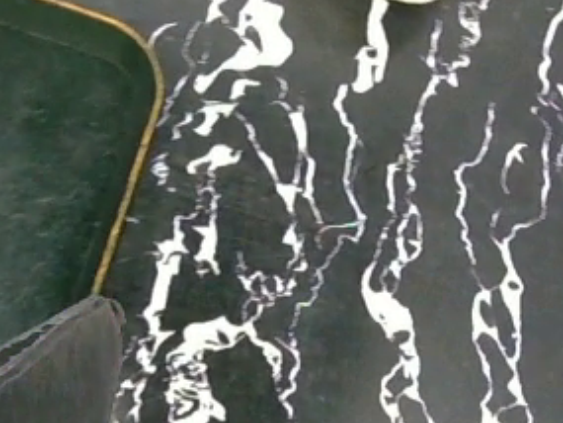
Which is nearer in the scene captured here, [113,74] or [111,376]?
[111,376]

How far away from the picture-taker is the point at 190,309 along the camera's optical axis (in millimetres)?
336

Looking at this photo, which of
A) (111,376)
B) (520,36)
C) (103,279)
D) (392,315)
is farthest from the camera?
(520,36)

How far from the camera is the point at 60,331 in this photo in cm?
12.6

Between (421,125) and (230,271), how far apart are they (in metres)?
0.116

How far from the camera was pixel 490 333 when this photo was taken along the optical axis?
1.172ft

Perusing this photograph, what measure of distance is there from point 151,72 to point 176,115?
2.6cm

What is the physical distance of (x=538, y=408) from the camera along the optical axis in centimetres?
35.5

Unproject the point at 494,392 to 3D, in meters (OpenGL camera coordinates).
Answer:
(0.100, -0.084, -0.352)

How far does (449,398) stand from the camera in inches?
13.70

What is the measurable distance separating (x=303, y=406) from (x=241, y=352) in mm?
36

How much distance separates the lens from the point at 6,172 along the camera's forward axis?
330mm

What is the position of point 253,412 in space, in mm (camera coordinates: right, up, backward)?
(-11, -86, -333)

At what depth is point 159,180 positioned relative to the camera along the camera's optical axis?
343 mm

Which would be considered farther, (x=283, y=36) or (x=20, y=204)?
(x=283, y=36)

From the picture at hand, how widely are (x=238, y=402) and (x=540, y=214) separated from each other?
0.561 ft

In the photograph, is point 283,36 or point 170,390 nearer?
point 170,390

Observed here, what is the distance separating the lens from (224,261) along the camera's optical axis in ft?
1.121

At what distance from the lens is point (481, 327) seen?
1.171ft

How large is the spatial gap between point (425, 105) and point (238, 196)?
102 millimetres

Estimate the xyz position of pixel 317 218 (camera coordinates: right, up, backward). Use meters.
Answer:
(0.017, -0.003, -0.352)

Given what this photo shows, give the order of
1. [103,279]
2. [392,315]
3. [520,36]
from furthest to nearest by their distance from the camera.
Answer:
[520,36]
[392,315]
[103,279]

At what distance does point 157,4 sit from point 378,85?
10.8 centimetres
